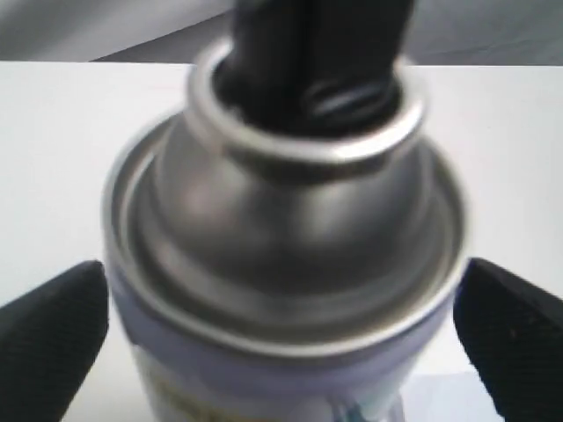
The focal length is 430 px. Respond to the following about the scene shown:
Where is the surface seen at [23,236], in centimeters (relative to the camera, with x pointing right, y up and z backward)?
(-13.2, -2.3, -22.5)

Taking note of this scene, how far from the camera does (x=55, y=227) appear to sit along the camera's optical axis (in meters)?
0.231

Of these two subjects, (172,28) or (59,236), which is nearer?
(59,236)

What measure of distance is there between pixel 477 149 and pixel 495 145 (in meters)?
0.017

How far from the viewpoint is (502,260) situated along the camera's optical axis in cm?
24.2

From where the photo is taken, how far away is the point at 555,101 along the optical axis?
381 mm

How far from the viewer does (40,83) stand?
1.087 ft

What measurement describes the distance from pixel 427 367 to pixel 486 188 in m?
0.149

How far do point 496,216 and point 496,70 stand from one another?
209 millimetres

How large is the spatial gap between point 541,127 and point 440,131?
0.285 ft

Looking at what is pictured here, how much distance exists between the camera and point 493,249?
24.8 cm

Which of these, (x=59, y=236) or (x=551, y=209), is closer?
(x=59, y=236)

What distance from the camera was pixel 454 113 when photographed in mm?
354

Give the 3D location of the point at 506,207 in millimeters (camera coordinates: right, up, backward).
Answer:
(142, -10, -275)

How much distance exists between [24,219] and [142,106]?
0.121 m

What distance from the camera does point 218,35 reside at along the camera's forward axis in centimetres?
58.9

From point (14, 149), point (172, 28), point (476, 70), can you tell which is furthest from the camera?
point (172, 28)

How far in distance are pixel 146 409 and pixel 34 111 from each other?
228 millimetres

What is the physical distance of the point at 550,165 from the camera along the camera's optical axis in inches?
12.24

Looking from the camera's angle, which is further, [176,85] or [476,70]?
[476,70]

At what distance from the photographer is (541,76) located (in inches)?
16.24

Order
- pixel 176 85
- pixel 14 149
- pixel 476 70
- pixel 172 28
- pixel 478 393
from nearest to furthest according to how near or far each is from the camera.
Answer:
1. pixel 478 393
2. pixel 14 149
3. pixel 176 85
4. pixel 476 70
5. pixel 172 28

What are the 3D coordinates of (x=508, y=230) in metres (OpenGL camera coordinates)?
(0.136, -0.023, -0.260)
